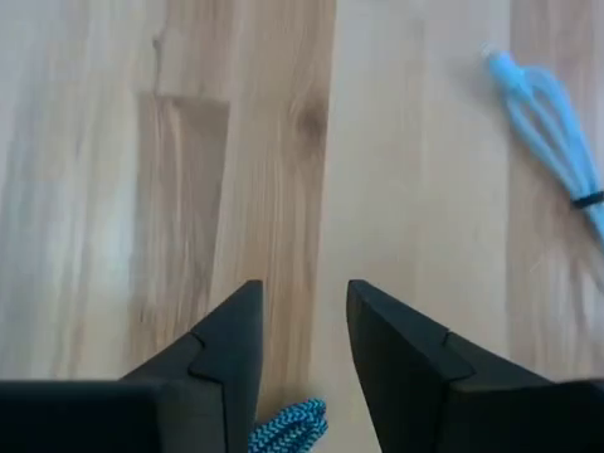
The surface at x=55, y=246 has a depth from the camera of 156 mm.
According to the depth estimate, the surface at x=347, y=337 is 173 mm from the camera.
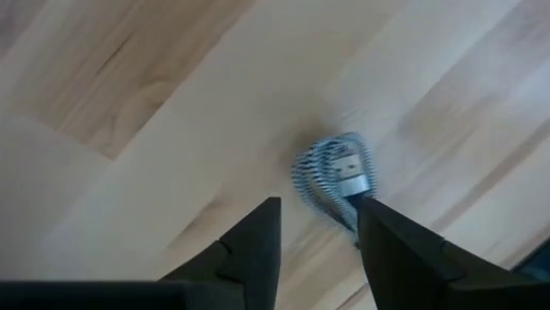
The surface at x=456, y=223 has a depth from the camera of 217 mm.
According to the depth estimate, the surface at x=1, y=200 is 116 mm from the camera.
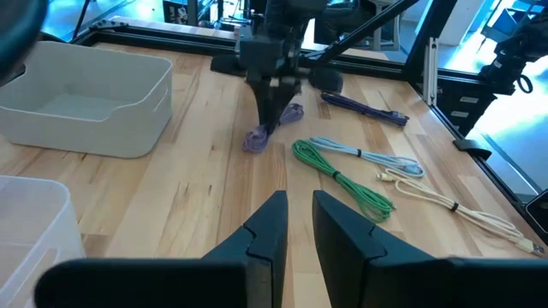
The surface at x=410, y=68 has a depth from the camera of 651 mm.
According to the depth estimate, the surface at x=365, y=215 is 331 mm from the camera.
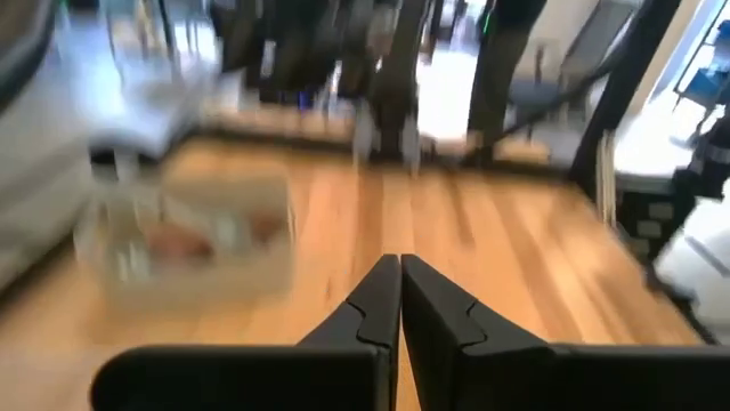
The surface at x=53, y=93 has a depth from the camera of 2887 mm.
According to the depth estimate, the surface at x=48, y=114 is 2541 mm from the camera.
